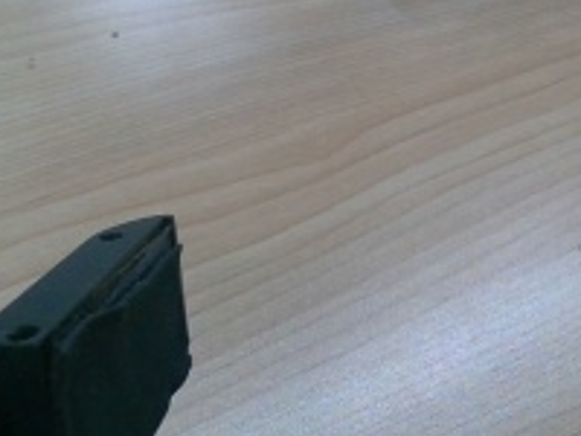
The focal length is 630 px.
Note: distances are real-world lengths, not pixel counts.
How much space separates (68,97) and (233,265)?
0.095 m

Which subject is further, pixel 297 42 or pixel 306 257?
pixel 297 42

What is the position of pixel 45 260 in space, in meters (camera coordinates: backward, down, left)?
(-0.193, 0.013, 0.069)

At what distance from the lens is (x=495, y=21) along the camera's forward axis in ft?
0.856

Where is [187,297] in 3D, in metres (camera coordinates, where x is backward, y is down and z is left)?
(-0.183, 0.023, 0.028)

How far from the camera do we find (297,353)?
170 millimetres

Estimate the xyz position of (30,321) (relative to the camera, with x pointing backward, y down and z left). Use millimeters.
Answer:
(-76, 12, 29)

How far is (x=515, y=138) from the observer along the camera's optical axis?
21.8 centimetres

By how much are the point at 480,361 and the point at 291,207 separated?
0.248 ft

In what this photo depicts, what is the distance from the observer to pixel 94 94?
9.33 inches

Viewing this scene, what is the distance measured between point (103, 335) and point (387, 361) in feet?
0.335

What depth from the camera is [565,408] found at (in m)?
0.155

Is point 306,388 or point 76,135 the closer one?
point 306,388

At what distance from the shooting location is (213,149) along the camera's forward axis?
0.218 metres

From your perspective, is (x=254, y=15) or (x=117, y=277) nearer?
(x=117, y=277)

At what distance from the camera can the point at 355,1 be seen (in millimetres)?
270

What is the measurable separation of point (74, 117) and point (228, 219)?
0.231 ft

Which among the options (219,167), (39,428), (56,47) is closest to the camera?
(39,428)

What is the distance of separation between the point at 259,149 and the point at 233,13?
0.078m

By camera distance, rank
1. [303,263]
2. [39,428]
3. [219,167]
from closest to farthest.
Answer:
[39,428] < [303,263] < [219,167]

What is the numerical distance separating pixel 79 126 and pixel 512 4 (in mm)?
183

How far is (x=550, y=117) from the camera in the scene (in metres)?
0.224

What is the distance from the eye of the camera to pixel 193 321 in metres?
0.178
